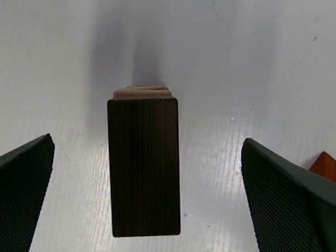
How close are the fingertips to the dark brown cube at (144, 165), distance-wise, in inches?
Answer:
0.6
